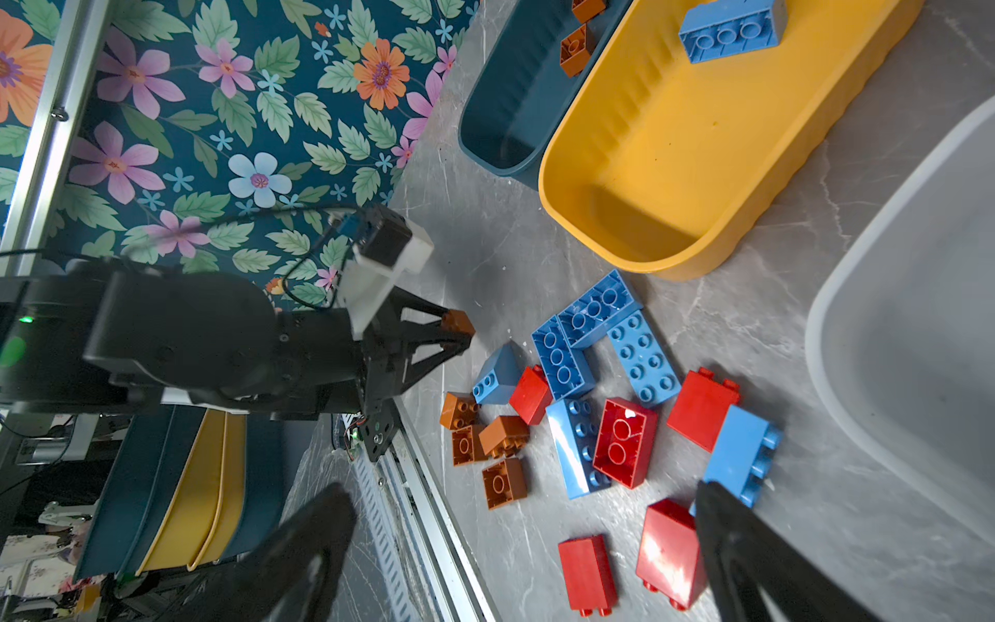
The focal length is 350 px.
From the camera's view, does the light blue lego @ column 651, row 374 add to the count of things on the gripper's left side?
no
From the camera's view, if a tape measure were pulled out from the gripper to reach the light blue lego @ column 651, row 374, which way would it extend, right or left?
right
